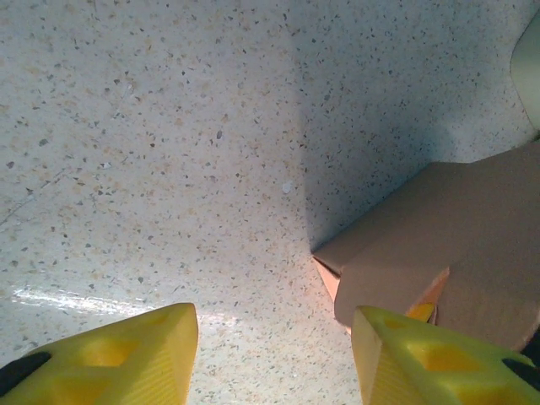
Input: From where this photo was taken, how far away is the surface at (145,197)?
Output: 0.199 metres
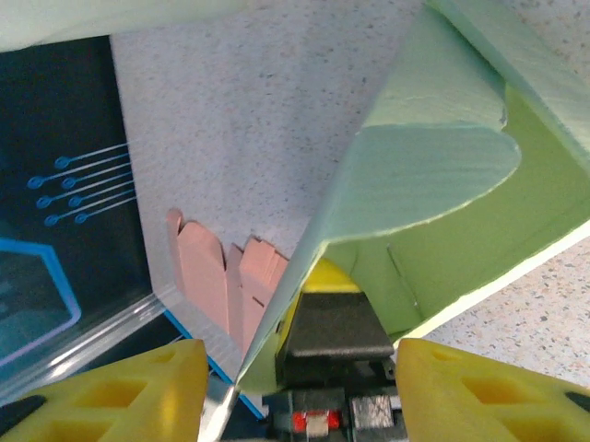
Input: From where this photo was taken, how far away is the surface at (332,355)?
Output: 0.177 metres
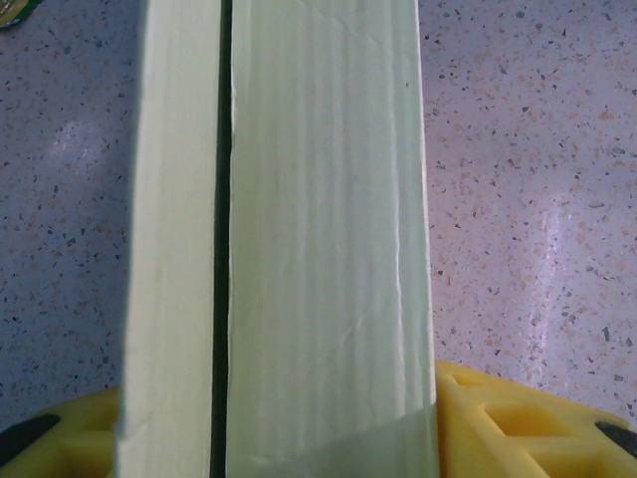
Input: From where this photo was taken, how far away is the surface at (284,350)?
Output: 0.070 metres
